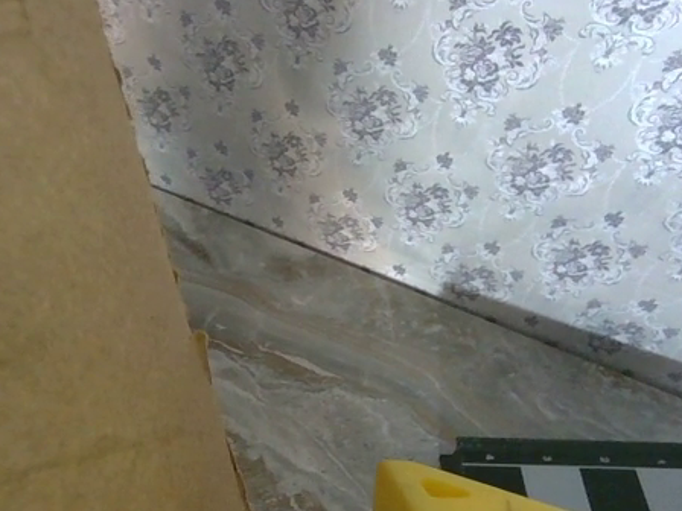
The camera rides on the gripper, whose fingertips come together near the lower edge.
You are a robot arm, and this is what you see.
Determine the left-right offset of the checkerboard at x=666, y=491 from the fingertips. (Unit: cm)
Right by 27.1 cm
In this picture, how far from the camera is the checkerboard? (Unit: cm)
39.0 cm
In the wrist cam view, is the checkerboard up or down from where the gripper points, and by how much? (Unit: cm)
Down by 22.8 cm
